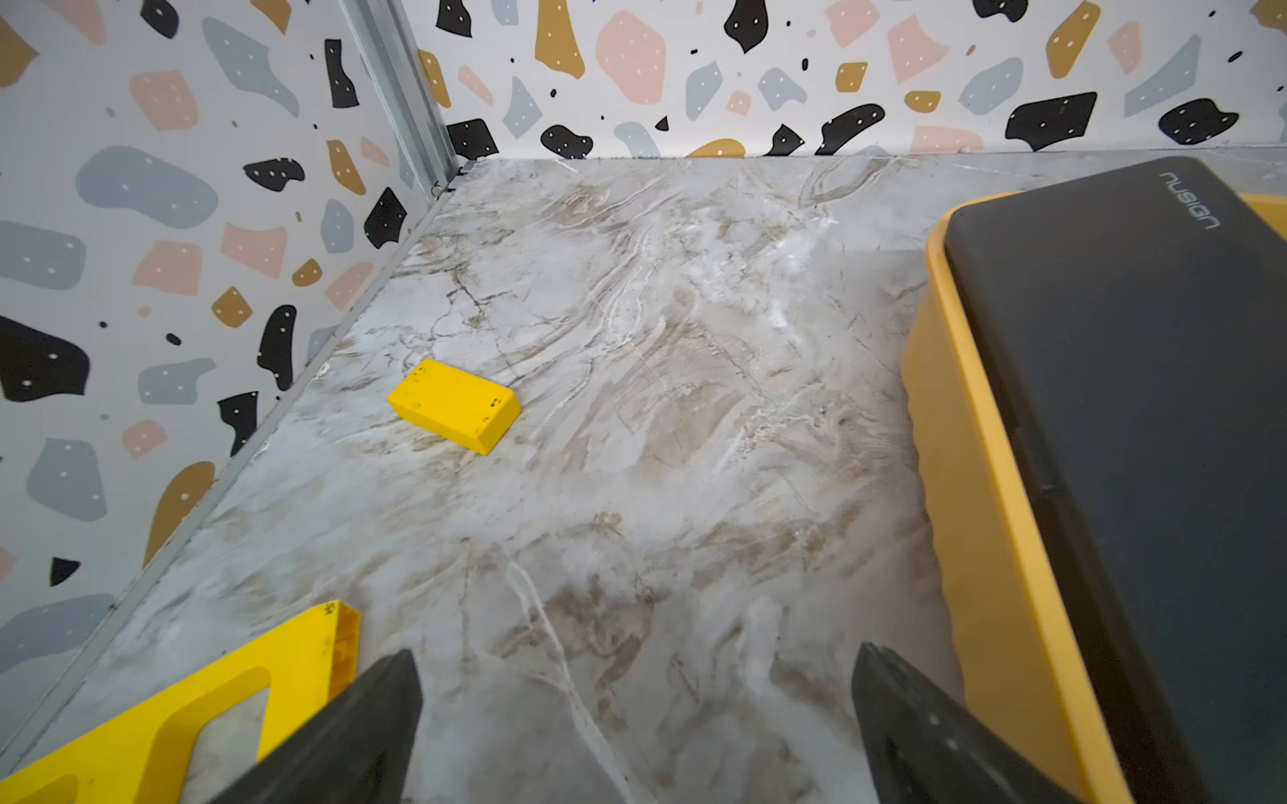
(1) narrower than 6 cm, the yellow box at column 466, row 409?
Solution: Yes.
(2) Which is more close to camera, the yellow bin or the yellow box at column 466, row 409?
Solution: yellow bin
